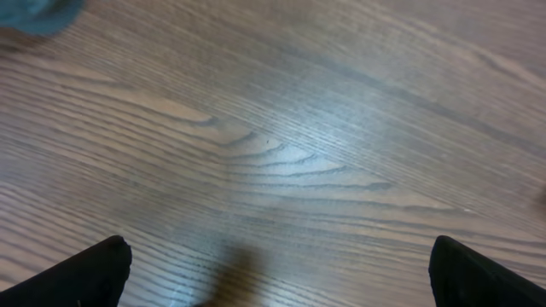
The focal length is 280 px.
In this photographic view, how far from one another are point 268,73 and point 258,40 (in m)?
0.033

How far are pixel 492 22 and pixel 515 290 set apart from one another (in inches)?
12.72

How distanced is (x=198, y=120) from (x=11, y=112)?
0.537 feet

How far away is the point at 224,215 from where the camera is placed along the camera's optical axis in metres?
0.256

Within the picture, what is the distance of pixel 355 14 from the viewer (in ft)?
0.887

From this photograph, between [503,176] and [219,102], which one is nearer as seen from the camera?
[219,102]

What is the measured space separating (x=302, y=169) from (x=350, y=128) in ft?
0.200

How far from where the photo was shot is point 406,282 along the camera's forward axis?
0.267 meters

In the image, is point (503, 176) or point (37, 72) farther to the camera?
point (503, 176)

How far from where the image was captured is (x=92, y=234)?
24.7cm

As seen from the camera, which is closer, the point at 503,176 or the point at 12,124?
the point at 12,124

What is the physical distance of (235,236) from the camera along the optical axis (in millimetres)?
257

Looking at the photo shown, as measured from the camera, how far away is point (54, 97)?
0.808 feet

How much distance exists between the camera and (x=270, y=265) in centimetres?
25.8

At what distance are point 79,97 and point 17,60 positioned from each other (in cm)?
6.2

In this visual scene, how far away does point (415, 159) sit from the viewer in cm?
27.1

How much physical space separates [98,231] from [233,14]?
0.772ft

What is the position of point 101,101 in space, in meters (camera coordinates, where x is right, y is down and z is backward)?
(-0.157, -0.049, -0.249)

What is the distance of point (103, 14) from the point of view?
9.88 inches

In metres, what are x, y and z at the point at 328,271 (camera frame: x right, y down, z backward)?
(0.050, 0.111, -0.262)

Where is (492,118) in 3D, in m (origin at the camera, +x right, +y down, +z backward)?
(0.222, -0.037, -0.279)
